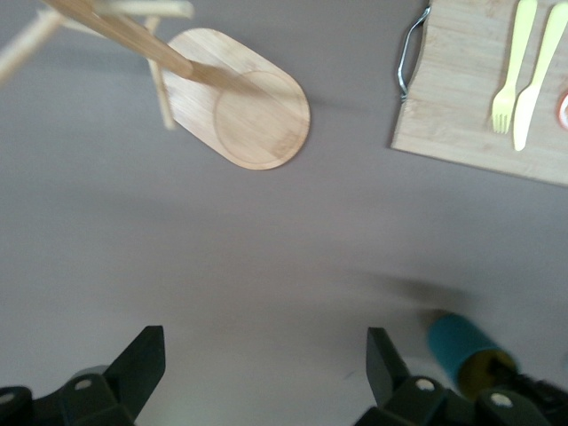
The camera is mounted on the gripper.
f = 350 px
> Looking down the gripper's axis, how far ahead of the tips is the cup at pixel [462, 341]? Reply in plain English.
In the pointing direction, the distance still to close between the jaws and the cup at pixel [462, 341] is 26.6 centimeters.
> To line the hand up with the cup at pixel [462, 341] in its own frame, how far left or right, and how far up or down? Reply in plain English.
To center the cup at pixel [462, 341] on the tool axis, the gripper moves 23.6 centimeters to the right and 12.2 centimeters down.
